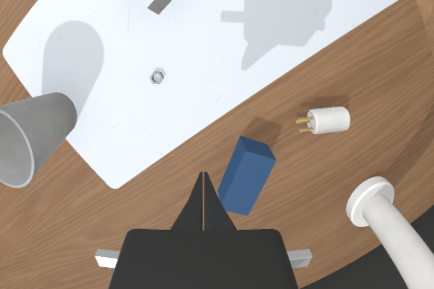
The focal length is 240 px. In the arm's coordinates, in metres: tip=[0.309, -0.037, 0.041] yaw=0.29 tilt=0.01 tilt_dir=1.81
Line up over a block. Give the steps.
Block: at (245, 175)
Where the gripper would land: (203, 125)
Offset right in the picture ≈ 0.046 m
Offset up in the picture ≈ -0.042 m
Picture right, in the arm's axes = (cos(yaw), sin(yaw)) = (cos(0.29), sin(0.29)) = (0.958, 0.286)
Picture up, in the arm's axes = (-sin(yaw), cos(yaw)) = (-0.286, 0.958)
Move = offset right × picture right + offset up × picture up = 0.046 × (0.958, 0.286) + (-0.042) × (-0.286, 0.958) = (0.056, -0.027) m
Goal = tip + move = (0.309, -0.037) + (0.056, -0.027) = (0.365, -0.064) m
Distance to move = √(0.056² + (-0.027)²) = 0.062 m
Lined up before moving (within 0.02 m)? 0.062 ≥ 0.02, so no
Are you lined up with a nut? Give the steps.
Nut: at (152, 78)
Where the gripper would land: (203, 125)
Offset right in the picture ≈ -0.055 m
Offset up in the picture ≈ 0.057 m
Picture right, in the arm's axes = (cos(yaw), sin(yaw)) = (cos(0.29), sin(0.29)) = (0.958, 0.286)
Picture up, in the arm's axes = (-sin(yaw), cos(yaw)) = (-0.286, 0.958)
Move = offset right × picture right + offset up × picture up = -0.055 × (0.958, 0.286) + 0.057 × (-0.286, 0.958) = (-0.069, 0.039) m
Goal = tip + move = (0.309, -0.037) + (-0.069, 0.039) = (0.240, 0.002) m
Distance to move = √((-0.069)² + 0.039²) = 0.079 m
Lined up (within 0.02 m)? 0.079 ≥ 0.02, so no
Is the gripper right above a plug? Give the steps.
Plug: at (325, 120)
Where the gripper would land: (203, 125)
Offset right in the picture ≈ 0.137 m
Offset up in the picture ≈ 0.018 m
Picture right, in the arm's axes = (cos(yaw), sin(yaw)) = (cos(0.29), sin(0.29)) = (0.958, 0.286)
Picture up, in the arm's axes = (-sin(yaw), cos(yaw)) = (-0.286, 0.958)
Move = offset right × picture right + offset up × picture up = 0.137 × (0.958, 0.286) + 0.018 × (-0.286, 0.958) = (0.126, 0.056) m
Goal = tip + move = (0.309, -0.037) + (0.126, 0.056) = (0.435, 0.019) m
Distance to move = √(0.126² + 0.056²) = 0.138 m
Lined up (within 0.02 m)? 0.138 ≥ 0.02, so no
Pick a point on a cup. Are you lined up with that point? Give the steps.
Cup: at (37, 129)
Where the gripper would land: (203, 125)
Offset right in the picture ≈ -0.149 m
Offset up in the picture ≈ 0.032 m
Picture right, in the arm's axes = (cos(yaw), sin(yaw)) = (cos(0.29), sin(0.29)) = (0.958, 0.286)
Picture up, in the arm's axes = (-sin(yaw), cos(yaw)) = (-0.286, 0.958)
Move = offset right × picture right + offset up × picture up = -0.149 × (0.958, 0.286) + 0.032 × (-0.286, 0.958) = (-0.152, -0.012) m
Goal = tip + move = (0.309, -0.037) + (-0.152, -0.012) = (0.157, -0.049) m
Distance to move = √((-0.152)² + (-0.012)²) = 0.152 m
Lined up (within 0.02 m)? 0.152 ≥ 0.02, so no
